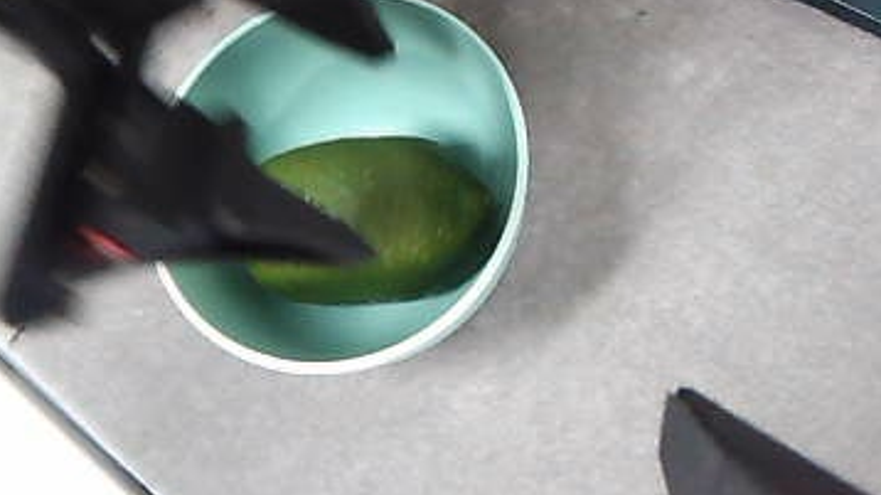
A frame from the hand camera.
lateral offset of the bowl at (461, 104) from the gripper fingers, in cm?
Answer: 4.6 cm to the right
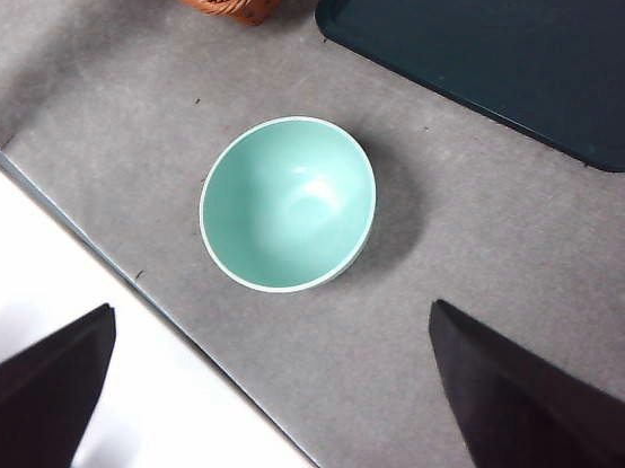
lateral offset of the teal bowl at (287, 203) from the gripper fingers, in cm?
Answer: 1.0 cm to the right
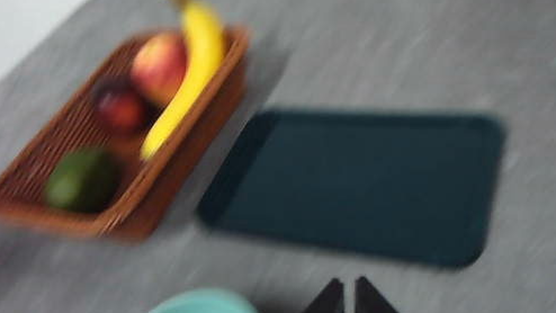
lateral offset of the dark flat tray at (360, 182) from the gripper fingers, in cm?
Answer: 1.2 cm to the right
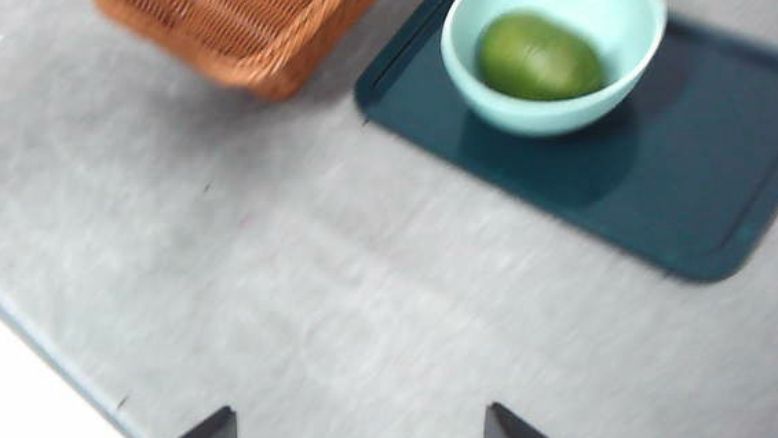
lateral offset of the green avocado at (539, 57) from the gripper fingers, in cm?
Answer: 10.3 cm to the right
